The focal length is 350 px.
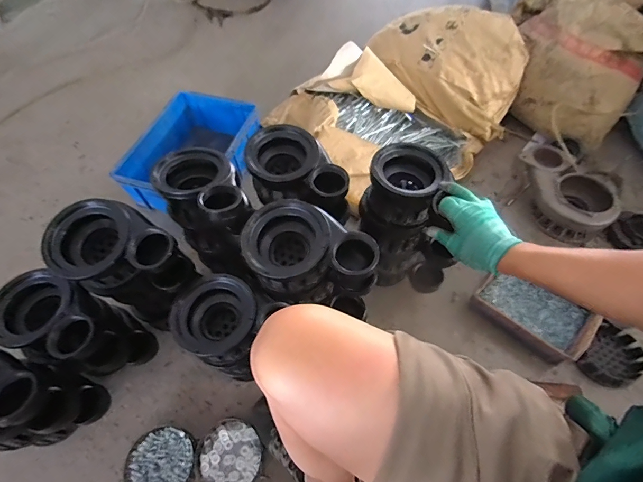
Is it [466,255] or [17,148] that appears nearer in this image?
[466,255]

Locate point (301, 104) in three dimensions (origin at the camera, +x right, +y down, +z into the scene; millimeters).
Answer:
(-65, -447, 1138)

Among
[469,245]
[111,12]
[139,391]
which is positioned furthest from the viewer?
[111,12]

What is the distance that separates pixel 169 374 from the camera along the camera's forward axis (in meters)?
0.80

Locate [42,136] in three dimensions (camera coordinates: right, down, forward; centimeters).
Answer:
(-97.1, -36.4, 120.7)

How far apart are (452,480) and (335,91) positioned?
1.08 metres

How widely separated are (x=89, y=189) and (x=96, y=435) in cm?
70.9

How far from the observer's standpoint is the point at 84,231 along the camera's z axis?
610 mm

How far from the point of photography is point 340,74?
3.515 ft

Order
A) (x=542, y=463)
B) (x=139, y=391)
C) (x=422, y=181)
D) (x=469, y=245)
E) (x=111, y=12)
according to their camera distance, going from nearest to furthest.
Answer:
(x=542, y=463), (x=469, y=245), (x=422, y=181), (x=139, y=391), (x=111, y=12)

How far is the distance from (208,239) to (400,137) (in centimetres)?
73.3

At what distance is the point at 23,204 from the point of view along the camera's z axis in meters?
1.05

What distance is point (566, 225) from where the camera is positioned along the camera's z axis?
2.907ft

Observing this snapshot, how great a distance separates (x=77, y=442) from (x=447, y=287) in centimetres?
89.7

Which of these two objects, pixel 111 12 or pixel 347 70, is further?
pixel 111 12

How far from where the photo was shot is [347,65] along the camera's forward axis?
1.07m

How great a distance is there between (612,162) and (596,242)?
30.9 cm

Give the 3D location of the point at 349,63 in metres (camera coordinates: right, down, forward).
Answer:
(0.088, -0.554, 1.083)

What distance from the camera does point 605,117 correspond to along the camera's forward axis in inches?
41.10

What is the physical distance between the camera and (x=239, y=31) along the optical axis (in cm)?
158.1

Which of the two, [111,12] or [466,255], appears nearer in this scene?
[466,255]

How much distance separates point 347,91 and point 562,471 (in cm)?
106.1

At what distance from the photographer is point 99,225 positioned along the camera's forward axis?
2.037 ft
